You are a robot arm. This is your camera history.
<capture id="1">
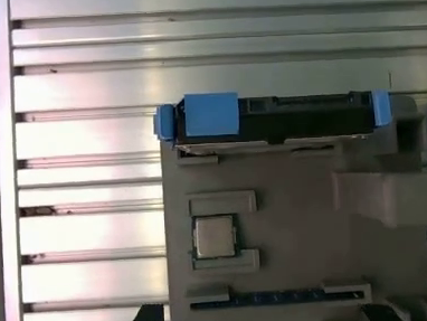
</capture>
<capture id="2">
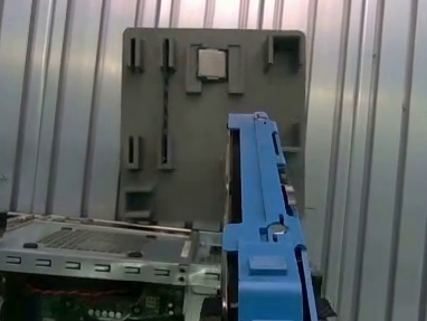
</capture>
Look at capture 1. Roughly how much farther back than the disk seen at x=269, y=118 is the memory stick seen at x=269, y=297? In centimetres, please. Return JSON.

{"value_cm": 13.5}

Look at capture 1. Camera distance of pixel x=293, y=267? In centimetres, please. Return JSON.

{"value_cm": 36.5}

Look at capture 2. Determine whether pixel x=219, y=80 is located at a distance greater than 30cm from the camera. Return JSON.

{"value": true}

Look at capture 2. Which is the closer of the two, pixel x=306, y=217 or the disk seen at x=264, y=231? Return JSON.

{"value": "disk seen at x=264, y=231"}

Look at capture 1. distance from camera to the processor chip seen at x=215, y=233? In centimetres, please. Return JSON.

{"value_cm": 35.9}

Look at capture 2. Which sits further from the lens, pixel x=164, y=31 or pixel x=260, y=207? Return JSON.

{"value": "pixel x=164, y=31"}

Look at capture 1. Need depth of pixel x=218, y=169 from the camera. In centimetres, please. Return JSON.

{"value_cm": 36.7}

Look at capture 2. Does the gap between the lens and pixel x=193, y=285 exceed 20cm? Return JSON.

{"value": true}

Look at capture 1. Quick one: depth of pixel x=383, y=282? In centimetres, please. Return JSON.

{"value_cm": 36.5}

